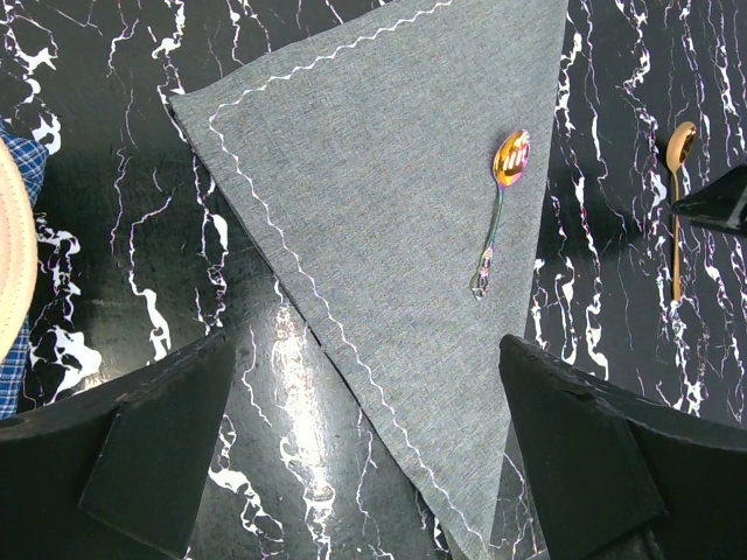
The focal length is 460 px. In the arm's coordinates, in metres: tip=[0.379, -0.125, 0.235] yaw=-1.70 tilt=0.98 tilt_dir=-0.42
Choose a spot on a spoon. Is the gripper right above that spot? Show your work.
Spoon: at (511, 156)
Spot straight below the gripper: (259, 323)
Offset right in the picture ≈ 0.227 m
Offset up in the picture ≈ 0.158 m
Picture right, in the arm's axes = (cos(yaw), sin(yaw)) = (cos(-1.70), sin(-1.70)) = (-0.129, -0.992)
Picture up, in the arm's axes = (-sin(yaw), cos(yaw)) = (0.992, -0.129)
Move = offset right × picture right + offset up × picture up = 0.227 × (-0.129, -0.992) + 0.158 × (0.992, -0.129) = (0.127, -0.246) m
New position = tip + move = (0.379, -0.125) + (0.127, -0.246) = (0.506, -0.371) m
Length of the move = √(0.127² + (-0.246)²) = 0.277 m
Lined up (within 0.02 m)? 0.277 ≥ 0.02, so no
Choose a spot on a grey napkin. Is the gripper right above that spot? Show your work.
Grey napkin: at (348, 145)
Spot straight below the gripper: (259, 323)
Offset right in the picture ≈ 0.068 m
Offset up in the picture ≈ 0.149 m
Picture right, in the arm's axes = (cos(yaw), sin(yaw)) = (cos(-1.70), sin(-1.70)) = (-0.129, -0.992)
Picture up, in the arm's axes = (-sin(yaw), cos(yaw)) = (0.992, -0.129)
Move = offset right × picture right + offset up × picture up = 0.068 × (-0.129, -0.992) + 0.149 × (0.992, -0.129) = (0.139, -0.087) m
New position = tip + move = (0.379, -0.125) + (0.139, -0.087) = (0.518, -0.212) m
Length of the move = √(0.139² + (-0.087)²) = 0.164 m
Lined up (within 0.02 m)? 0.164 ≥ 0.02, so no
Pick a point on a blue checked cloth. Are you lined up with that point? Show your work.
Blue checked cloth: at (29, 154)
Spot straight below the gripper: (259, 323)
Offset right in the picture ≈ -0.128 m
Offset up in the picture ≈ 0.085 m
Picture right, in the arm's axes = (cos(yaw), sin(yaw)) = (cos(-1.70), sin(-1.70)) = (-0.129, -0.992)
Picture up, in the arm's axes = (-sin(yaw), cos(yaw)) = (0.992, -0.129)
Move = offset right × picture right + offset up × picture up = -0.128 × (-0.129, -0.992) + 0.085 × (0.992, -0.129) = (0.101, 0.116) m
New position = tip + move = (0.379, -0.125) + (0.101, 0.116) = (0.480, -0.009) m
Length of the move = √(0.101² + 0.116²) = 0.154 m
Lined up (within 0.02 m)? 0.154 ≥ 0.02, so no
